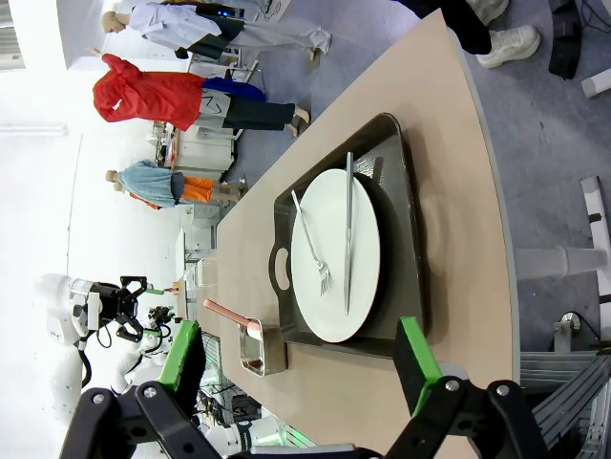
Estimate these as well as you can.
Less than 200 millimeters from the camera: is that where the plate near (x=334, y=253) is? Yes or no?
no

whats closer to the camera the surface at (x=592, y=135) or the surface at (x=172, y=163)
surface at (x=592, y=135)

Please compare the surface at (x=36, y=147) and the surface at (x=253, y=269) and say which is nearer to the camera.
surface at (x=253, y=269)

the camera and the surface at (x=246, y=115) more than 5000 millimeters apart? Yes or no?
no

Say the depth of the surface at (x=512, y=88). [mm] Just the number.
1044

